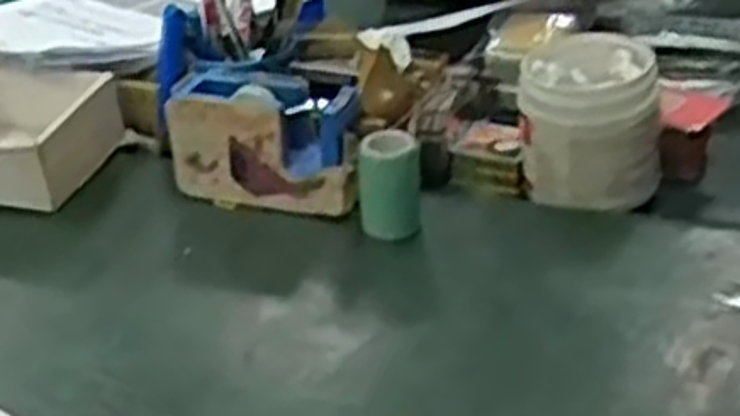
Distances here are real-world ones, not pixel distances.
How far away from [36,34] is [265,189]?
325 millimetres

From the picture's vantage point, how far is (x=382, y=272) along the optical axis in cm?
77.3

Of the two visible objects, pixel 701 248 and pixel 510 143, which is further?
pixel 510 143

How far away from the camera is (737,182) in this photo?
2.884 ft

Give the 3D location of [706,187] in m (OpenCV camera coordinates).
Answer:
(0.246, -0.015, 0.891)

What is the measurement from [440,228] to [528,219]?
61 millimetres

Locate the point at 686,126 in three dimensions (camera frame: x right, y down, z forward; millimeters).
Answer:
(232, -60, 891)

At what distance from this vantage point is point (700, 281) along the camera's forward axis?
2.412ft

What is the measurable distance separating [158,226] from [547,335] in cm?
29.0

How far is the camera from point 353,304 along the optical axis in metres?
0.75

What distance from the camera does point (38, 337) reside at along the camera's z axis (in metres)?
0.71

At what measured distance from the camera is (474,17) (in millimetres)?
1042

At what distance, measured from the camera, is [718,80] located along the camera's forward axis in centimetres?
97.3

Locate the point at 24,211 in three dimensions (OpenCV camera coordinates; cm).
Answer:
(-25.1, 0.2, 83.7)

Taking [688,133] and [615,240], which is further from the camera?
[688,133]

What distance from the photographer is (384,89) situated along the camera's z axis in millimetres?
895

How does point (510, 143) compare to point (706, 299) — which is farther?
point (510, 143)

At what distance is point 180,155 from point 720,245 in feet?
1.21

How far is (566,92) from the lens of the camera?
0.80 metres

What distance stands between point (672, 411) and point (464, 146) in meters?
0.32

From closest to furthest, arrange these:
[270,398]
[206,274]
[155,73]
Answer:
[270,398] < [206,274] < [155,73]

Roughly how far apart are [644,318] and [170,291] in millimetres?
288

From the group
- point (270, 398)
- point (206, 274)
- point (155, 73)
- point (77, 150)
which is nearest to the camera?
point (270, 398)
